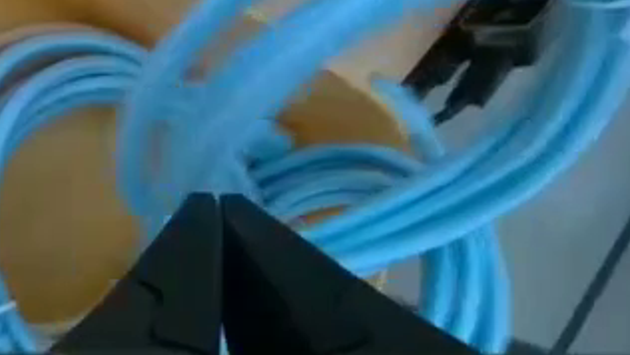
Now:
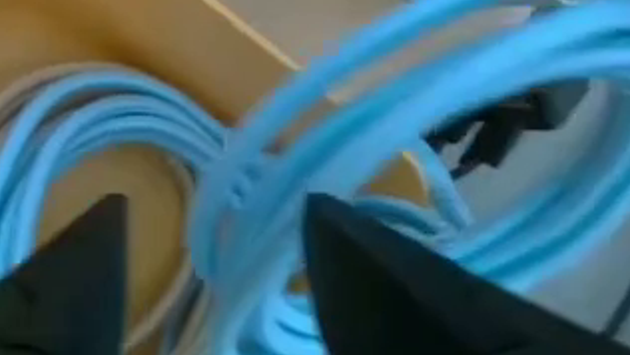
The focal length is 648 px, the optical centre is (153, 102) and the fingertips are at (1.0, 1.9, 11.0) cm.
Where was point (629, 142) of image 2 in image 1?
[583, 58]
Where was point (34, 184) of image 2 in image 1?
out of view
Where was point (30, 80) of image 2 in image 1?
out of view
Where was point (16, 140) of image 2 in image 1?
out of view
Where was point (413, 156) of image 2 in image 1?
[389, 103]
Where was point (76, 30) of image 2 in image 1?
out of view
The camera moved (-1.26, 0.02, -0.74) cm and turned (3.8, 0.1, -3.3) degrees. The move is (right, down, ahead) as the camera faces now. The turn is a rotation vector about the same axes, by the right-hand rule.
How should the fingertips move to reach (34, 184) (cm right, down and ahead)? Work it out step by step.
In image 1: out of view, so can't triangulate
Depth by eye ≈ 19.4 cm
Right of the camera = (x - centre x) · depth / focal length = (34 - 153) · 19.4 / 648 = -3.6 cm
Down from the camera = (y - centre y) · depth / focal length = (184 - 102) · 19.4 / 648 = 2.5 cm
Offset = (right, down, depth) - fingertips = (-3.6, 2.5, 19.4) - (1.0, 1.9, 11.0) = (-4.6, 0.6, 8.4) cm
Would the fingertips close on that exact spot? no
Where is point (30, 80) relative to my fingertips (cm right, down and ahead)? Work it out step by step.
In image 1: out of view, so can't triangulate
Depth by eye ≈ 22.3 cm
Right of the camera = (x - centre x) · depth / focal length = (30 - 153) · 22.3 / 648 = -4.2 cm
Down from the camera = (y - centre y) · depth / focal length = (80 - 102) · 22.3 / 648 = -0.8 cm
Offset = (right, down, depth) - fingertips = (-4.2, -0.8, 22.3) - (1.0, 1.9, 11.0) = (-5.2, -2.7, 11.3) cm
Would the fingertips close on that exact spot? no
